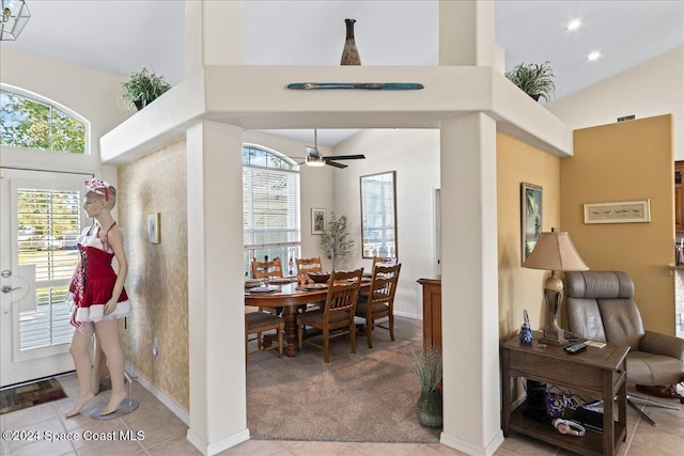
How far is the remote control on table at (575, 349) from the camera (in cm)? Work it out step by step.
Endpoints: (564, 351), (587, 345)
True size ~ 15.4 cm
Apparent size = sqrt((587 - 564)**2 + (351 - 345)**2) = 24 px
Focal length ~ 360 px
Depth = focal length * true size / apparent size = 360 * 15.4 / 24 = 231.0 cm
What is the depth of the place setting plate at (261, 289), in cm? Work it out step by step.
Endpoints: (248, 291), (279, 291)
True size ~ 33.4 cm
Apparent size = 279 - 248 = 31 px
Depth = focal length * true size / apparent size = 360 * 33.4 / 31 = 387.9 cm
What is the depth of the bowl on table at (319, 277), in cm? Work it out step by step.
Endpoints: (307, 275), (330, 275)
True size ~ 28.1 cm
Apparent size = 330 - 307 = 23 px
Depth = focal length * true size / apparent size = 360 * 28.1 / 23 = 439.8 cm
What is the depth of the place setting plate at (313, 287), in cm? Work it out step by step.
Endpoints: (299, 287), (327, 286)
True size ~ 32.3 cm
Apparent size = sqrt((327 - 299)**2 + (287 - 286)**2) = 28 px
Depth = focal length * true size / apparent size = 360 * 32.3 / 28 = 415.3 cm
